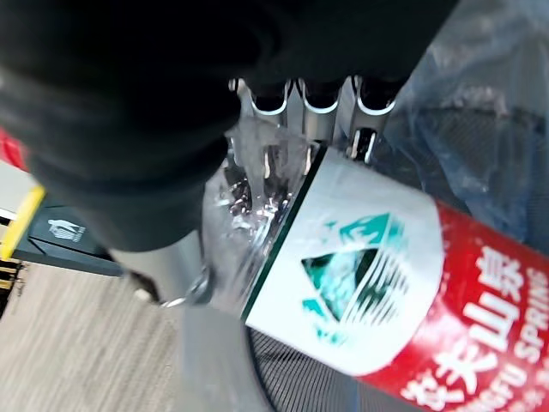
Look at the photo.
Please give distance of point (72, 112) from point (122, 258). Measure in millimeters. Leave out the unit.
41
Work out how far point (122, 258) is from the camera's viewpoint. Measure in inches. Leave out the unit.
2.9
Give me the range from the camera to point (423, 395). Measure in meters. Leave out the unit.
0.085
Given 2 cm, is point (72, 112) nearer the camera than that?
no
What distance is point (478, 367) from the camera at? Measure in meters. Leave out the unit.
0.084
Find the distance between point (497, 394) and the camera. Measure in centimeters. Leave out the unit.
8.3
